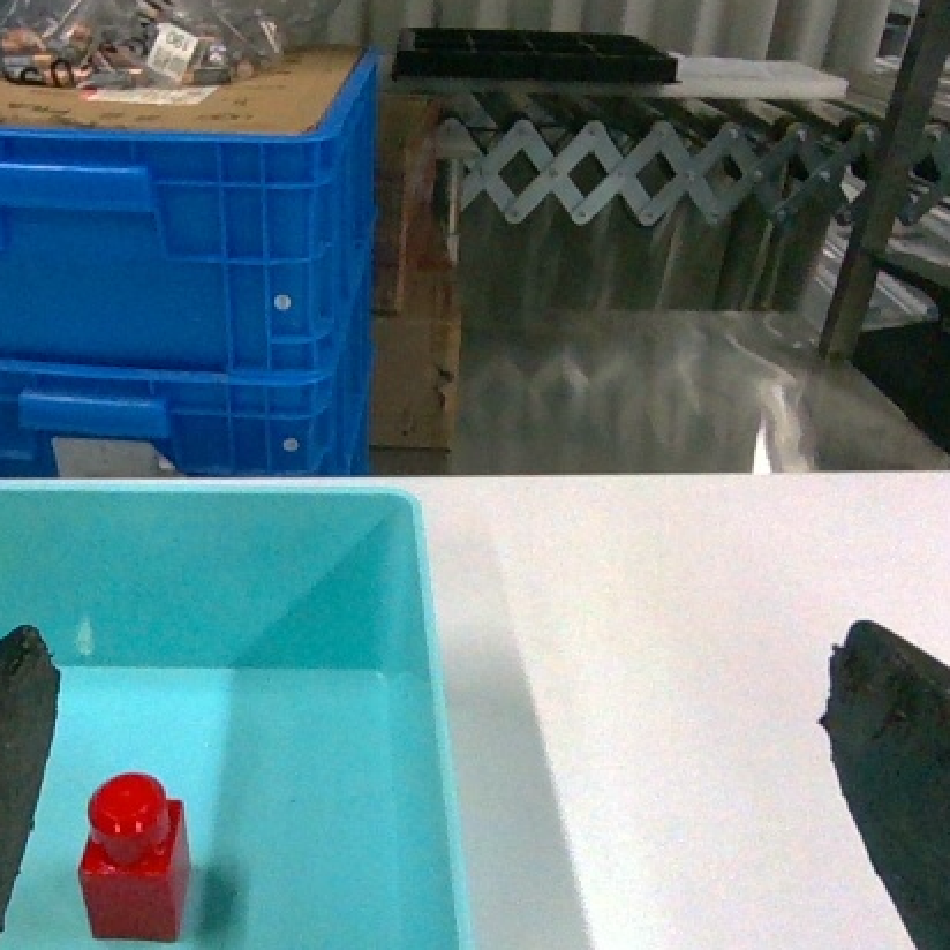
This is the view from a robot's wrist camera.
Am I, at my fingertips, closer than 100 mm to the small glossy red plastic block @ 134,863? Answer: nope
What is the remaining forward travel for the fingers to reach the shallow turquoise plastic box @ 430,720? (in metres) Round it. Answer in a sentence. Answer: Along where the gripper points, the separation between its tips and the shallow turquoise plastic box @ 430,720 is 0.13 m.
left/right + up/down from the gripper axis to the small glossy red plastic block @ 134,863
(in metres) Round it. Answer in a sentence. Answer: It's 0.08 m to the left and 0.21 m down in the gripper's frame.
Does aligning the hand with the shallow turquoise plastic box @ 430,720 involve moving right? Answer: yep
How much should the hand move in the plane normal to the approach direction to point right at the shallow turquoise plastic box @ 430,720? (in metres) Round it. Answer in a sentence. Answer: The gripper should go 0.02 m to the right and 0.16 m down.
